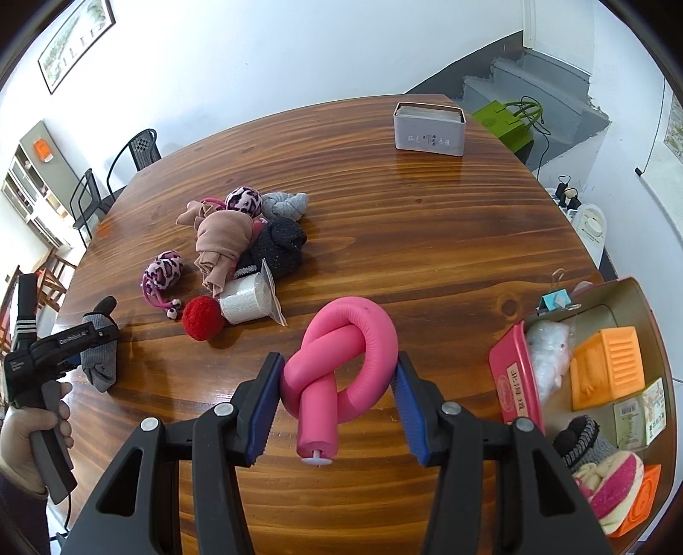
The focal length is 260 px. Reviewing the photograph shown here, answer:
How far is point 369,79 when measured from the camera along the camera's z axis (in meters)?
1.288

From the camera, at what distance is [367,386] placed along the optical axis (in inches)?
4.07

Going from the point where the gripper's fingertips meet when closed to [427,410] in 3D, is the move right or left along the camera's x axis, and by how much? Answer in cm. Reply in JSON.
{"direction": "right", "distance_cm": 2.8}

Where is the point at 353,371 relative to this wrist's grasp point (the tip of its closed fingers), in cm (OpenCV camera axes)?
(1.2, 2.6, 6.8)

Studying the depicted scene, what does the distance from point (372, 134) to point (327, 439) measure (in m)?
0.460

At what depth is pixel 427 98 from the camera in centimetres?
48.9

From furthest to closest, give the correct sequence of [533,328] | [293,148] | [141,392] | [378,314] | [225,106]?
1. [225,106]
2. [293,148]
3. [141,392]
4. [533,328]
5. [378,314]

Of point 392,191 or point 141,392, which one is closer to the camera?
point 141,392

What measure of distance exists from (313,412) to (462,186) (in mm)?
316

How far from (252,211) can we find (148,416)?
0.248 metres

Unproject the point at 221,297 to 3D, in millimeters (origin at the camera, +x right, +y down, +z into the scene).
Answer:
(-99, 5, 213)

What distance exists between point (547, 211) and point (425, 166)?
0.597 ft

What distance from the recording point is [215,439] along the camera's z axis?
0.061 metres

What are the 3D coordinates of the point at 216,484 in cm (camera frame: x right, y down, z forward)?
(-2.9, 4.6, 4.5)

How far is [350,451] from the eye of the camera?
0.164 m

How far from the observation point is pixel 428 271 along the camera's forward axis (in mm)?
233

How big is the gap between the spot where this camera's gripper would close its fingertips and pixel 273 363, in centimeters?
3.6

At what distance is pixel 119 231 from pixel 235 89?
5.197 feet

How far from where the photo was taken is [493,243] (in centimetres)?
23.6

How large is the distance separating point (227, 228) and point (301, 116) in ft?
1.508

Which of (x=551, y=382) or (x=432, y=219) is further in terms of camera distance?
(x=432, y=219)

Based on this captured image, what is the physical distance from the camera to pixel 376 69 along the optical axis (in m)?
1.223

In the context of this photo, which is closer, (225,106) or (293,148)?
(293,148)

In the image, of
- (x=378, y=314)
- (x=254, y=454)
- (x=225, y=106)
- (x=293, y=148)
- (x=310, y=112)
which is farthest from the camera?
(x=225, y=106)

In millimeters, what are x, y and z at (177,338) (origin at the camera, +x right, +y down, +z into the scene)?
(-171, 51, 244)

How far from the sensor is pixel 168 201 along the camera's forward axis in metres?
0.421

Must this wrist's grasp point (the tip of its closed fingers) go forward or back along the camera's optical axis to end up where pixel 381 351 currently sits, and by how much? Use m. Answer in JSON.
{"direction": "back", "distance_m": 0.024}
